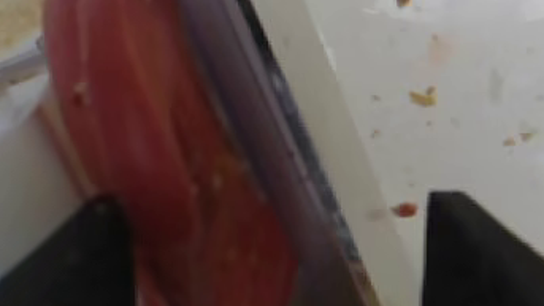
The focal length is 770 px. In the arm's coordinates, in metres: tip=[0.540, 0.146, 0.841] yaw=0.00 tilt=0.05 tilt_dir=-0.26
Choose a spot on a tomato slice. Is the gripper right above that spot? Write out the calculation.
Tomato slice: pixel (214, 257)
Where the gripper would land: (266, 123)
Gap right in the image ~ -0.010 m
Gap up in the image ~ -0.005 m
Image right, in the arm's axes = (cos(yaw), sin(yaw)) = (cos(0.00), sin(0.00)) = (1.000, 0.000)
Image up, in the arm's axes = (-sin(yaw), cos(yaw)) = (0.000, 1.000)
Move = gap right * image right + gap up * image up = -0.010 * (1.000, 0.000) + (-0.005) * (0.000, 1.000) = (-0.010, -0.005) m
Target = tip + move = (0.540, 0.146) + (-0.010, -0.005) = (0.530, 0.141) m
Distance to move = sqrt((-0.010)**2 + (-0.005)**2) = 0.011 m
Lined up (within 0.02 m)? 0.011 < 0.02, so yes
